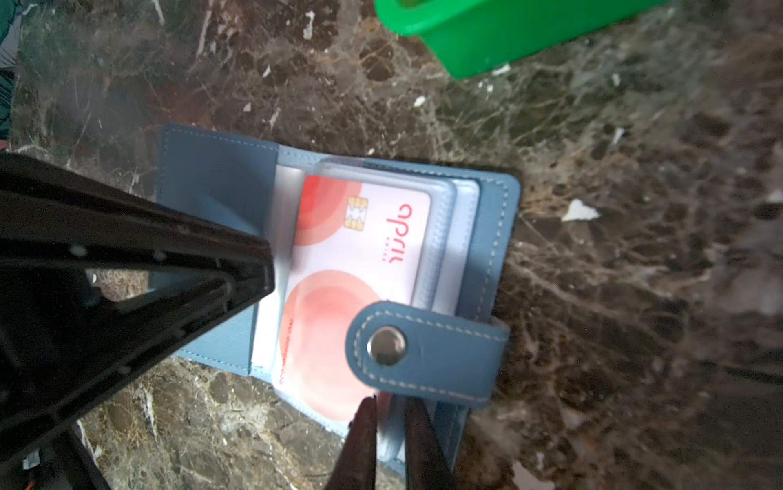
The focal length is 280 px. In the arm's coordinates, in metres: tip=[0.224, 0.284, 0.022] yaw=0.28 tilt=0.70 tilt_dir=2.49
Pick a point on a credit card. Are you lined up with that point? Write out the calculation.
Credit card: at (360, 223)
Going straight down, the gripper lands at: (389, 409)
Gap right in the image ≈ -0.008 m
Gap up in the image ≈ 0.059 m
Image right, in the arm's axes = (cos(yaw), sin(yaw)) = (cos(0.28), sin(0.28)) = (0.961, 0.276)
Image up, in the arm's axes = (-sin(yaw), cos(yaw)) = (-0.276, 0.961)
Move = gap right × image right + gap up × image up = -0.008 × (0.961, 0.276) + 0.059 × (-0.276, 0.961) = (-0.024, 0.054) m
New position = tip + move = (0.224, 0.284) + (-0.024, 0.054) = (0.200, 0.338) m
Length of the move = √((-0.024)² + 0.054²) = 0.059 m
Lined up (within 0.02 m)? 0.059 ≥ 0.02, so no
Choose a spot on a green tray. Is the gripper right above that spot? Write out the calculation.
Green tray: at (477, 34)
Going straight down, the gripper lands at: (389, 409)
Gap right in the image ≈ 0.034 m
Gap up in the image ≈ 0.103 m
Image right, in the arm's axes = (cos(yaw), sin(yaw)) = (cos(0.28), sin(0.28)) = (0.961, 0.276)
Image up, in the arm's axes = (-sin(yaw), cos(yaw)) = (-0.276, 0.961)
Move = gap right × image right + gap up × image up = 0.034 × (0.961, 0.276) + 0.103 × (-0.276, 0.961) = (0.004, 0.108) m
New position = tip + move = (0.224, 0.284) + (0.004, 0.108) = (0.228, 0.392) m
Length of the move = √(0.004² + 0.108²) = 0.108 m
Lined up (within 0.02 m)? 0.108 ≥ 0.02, so no
